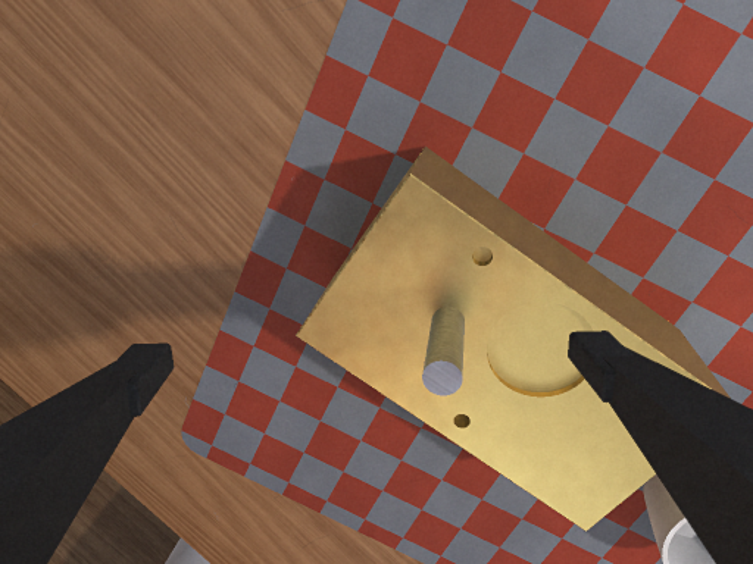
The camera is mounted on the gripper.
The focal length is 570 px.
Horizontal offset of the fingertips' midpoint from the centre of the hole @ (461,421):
6 cm
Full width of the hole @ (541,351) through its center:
4 cm
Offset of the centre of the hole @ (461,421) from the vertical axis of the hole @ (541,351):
4 cm
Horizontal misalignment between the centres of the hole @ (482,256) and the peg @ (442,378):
3 cm
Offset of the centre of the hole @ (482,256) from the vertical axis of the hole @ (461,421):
7 cm
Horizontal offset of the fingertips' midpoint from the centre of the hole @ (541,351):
6 cm
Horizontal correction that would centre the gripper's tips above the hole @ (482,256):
3 cm
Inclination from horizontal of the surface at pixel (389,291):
0 degrees
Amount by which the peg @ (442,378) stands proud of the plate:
4 cm
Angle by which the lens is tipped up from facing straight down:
23 degrees
